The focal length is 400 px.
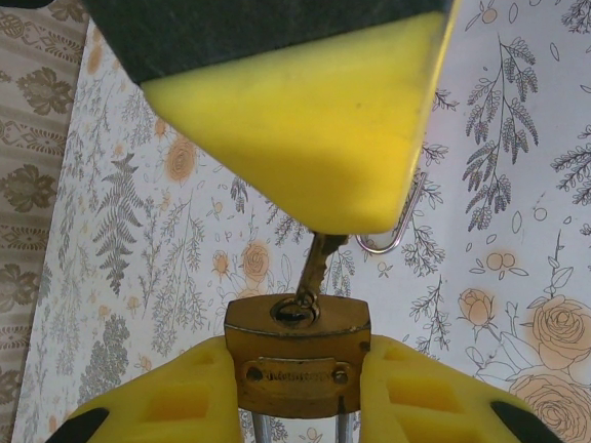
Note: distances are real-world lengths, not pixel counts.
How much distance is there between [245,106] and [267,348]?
50 mm

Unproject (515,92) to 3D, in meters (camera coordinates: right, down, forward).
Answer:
(0.119, -0.070, 0.215)

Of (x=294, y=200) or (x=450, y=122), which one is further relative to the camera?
(x=450, y=122)

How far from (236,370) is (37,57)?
0.642 metres

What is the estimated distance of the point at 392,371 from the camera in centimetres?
7.5

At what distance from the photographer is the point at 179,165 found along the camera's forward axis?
1.269 ft

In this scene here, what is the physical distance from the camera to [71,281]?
0.489 meters

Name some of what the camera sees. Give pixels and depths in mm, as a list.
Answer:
- padlock (299,356): 78 mm

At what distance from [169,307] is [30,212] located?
1.118 feet

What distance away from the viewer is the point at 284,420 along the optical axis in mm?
278

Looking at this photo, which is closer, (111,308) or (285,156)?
(285,156)

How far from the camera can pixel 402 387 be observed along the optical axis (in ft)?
0.236

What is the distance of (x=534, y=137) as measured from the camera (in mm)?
207

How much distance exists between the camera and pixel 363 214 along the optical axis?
0.201ft

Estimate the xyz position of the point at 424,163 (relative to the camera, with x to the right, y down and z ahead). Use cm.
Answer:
(7.8, -3.5, 24.1)

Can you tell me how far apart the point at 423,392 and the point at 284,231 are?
0.753ft

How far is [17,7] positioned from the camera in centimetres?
10.9

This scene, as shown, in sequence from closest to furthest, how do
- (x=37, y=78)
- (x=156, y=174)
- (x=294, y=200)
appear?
(x=294, y=200), (x=156, y=174), (x=37, y=78)
